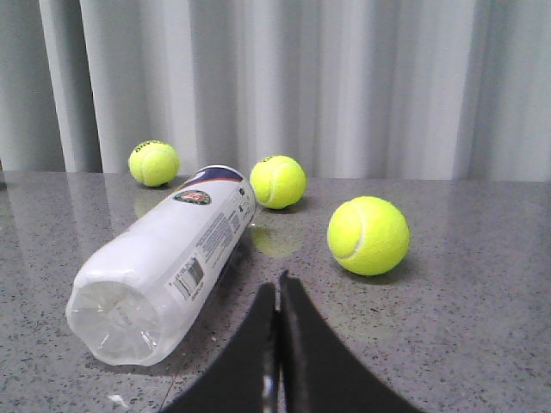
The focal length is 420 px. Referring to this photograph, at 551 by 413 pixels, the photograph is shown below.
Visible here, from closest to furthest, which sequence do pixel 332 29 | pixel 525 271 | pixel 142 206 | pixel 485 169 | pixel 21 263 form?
pixel 525 271 < pixel 21 263 < pixel 142 206 < pixel 332 29 < pixel 485 169

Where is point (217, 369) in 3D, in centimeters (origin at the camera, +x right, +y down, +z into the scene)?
(-1.0, 3.0, 7.4)

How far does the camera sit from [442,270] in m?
0.368

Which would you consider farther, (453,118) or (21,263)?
(453,118)

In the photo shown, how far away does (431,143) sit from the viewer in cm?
64.3

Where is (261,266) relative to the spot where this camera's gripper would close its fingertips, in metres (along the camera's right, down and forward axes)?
(-0.013, 0.030, 0.261)

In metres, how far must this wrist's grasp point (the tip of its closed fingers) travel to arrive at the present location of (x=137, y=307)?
0.149

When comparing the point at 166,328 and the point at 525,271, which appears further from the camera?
the point at 525,271

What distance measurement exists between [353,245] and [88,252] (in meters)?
0.253

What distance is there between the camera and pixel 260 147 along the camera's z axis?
0.669 meters

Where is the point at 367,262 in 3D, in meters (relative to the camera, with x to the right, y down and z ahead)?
(0.075, 0.053, 0.337)

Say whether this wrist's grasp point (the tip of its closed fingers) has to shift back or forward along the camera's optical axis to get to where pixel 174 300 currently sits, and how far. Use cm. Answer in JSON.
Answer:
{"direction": "forward", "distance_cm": 12.7}

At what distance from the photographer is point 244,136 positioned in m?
0.681

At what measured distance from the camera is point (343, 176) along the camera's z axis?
66.7 cm

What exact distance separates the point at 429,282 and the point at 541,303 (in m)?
0.080

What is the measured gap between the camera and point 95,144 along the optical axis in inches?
28.23

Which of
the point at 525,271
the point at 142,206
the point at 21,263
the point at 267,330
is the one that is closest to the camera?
the point at 267,330

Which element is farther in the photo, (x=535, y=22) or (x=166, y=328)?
(x=535, y=22)

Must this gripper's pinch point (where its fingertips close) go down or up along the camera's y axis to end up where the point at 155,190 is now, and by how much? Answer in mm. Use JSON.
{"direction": "up", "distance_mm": 40}

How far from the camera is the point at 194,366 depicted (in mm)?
259

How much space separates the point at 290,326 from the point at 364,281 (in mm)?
275

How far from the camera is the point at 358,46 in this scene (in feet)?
1.967

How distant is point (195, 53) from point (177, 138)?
5.27 inches

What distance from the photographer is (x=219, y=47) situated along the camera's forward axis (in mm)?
635

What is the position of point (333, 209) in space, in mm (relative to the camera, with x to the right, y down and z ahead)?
(74, 16, 516)

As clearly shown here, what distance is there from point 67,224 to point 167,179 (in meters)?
0.158

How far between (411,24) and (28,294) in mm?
569
